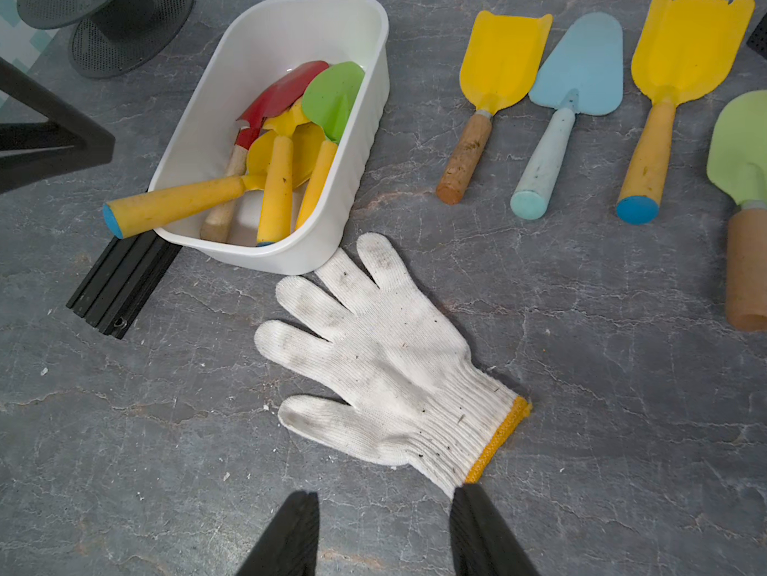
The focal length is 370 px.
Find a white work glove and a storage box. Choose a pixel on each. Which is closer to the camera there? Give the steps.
White work glove: at (427, 415), depth ≈ 25.9 cm
Storage box: at (287, 32), depth ≈ 37.0 cm
Compare the depths: 25.9 < 37.0
Closer: white work glove
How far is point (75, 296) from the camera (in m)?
0.35
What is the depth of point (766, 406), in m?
0.23
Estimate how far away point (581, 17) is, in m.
0.33
